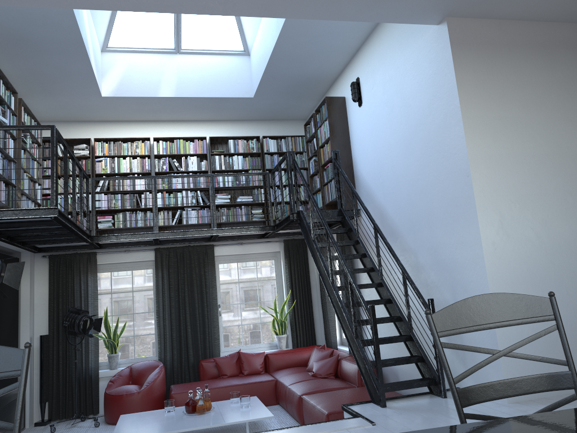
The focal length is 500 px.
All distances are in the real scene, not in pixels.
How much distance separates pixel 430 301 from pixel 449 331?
10.2ft

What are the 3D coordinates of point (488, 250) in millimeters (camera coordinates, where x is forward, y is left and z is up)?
(4134, -1659, -448)

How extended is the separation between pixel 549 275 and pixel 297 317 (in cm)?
467

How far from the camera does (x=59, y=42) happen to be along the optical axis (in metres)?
5.67

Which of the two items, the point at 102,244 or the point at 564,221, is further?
the point at 102,244

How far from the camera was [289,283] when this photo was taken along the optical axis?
8.25 m

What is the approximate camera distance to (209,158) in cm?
831

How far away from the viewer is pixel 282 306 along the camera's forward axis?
803 centimetres

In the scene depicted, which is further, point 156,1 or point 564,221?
point 564,221

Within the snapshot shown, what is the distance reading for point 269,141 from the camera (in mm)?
8513

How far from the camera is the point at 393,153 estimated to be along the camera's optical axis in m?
5.65

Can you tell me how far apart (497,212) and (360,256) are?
6.35ft

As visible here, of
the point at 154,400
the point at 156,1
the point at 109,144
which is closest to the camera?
the point at 156,1

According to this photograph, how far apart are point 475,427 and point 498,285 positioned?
10.9ft

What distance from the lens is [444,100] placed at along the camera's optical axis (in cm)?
458

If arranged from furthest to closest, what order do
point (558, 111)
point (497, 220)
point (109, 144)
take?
point (109, 144), point (558, 111), point (497, 220)

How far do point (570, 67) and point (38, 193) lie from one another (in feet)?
21.5

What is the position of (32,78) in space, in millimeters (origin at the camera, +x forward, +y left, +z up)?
(6494, 3331, 1531)

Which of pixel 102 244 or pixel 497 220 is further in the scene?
pixel 102 244

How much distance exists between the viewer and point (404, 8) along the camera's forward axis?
4.31 meters

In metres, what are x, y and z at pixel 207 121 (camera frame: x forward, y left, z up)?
(8.61, 1.40, 1.29)

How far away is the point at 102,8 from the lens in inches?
154

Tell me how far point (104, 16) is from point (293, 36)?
8.92 ft
